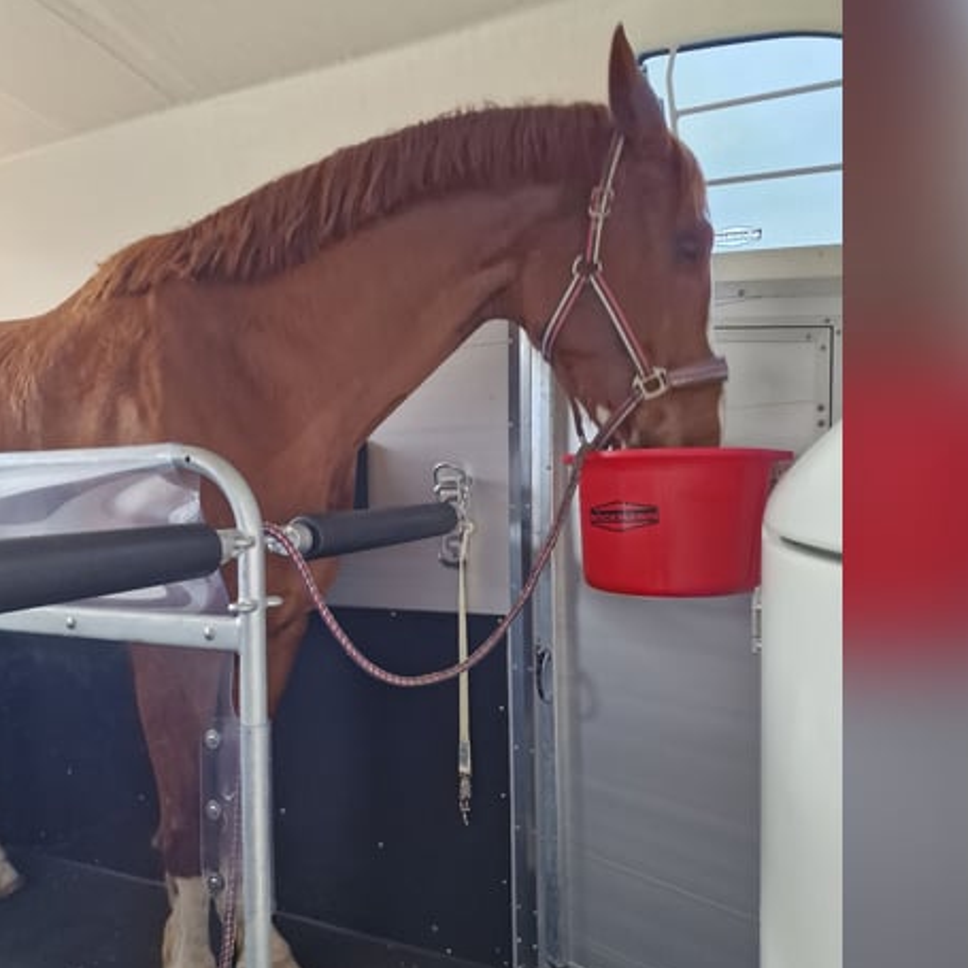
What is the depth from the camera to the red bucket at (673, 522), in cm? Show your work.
Edges: (582, 467), (789, 467)
Real size across the line of sight ≈ 26.1 cm
Size in the image = 789 - 582 = 207 px
Focal length ≈ 770 px
Distance from the camera = focal length × real size / size in the image = 770 × 26.1 / 207 = 97.1 cm
